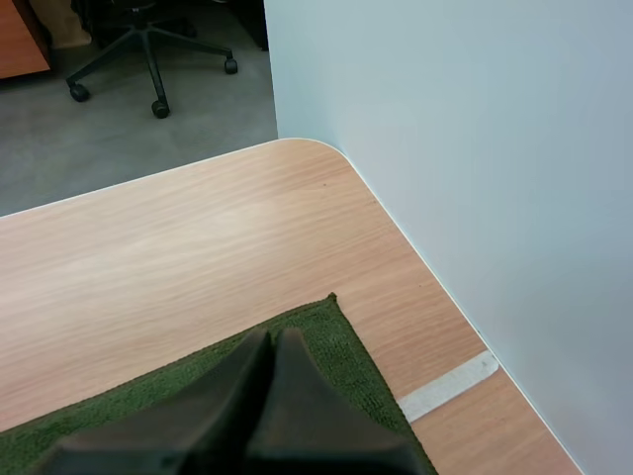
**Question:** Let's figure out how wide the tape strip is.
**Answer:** 1.2 cm.

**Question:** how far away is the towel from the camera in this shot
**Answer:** 20.2 cm.

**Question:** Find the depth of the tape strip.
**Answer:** 19.8 cm.

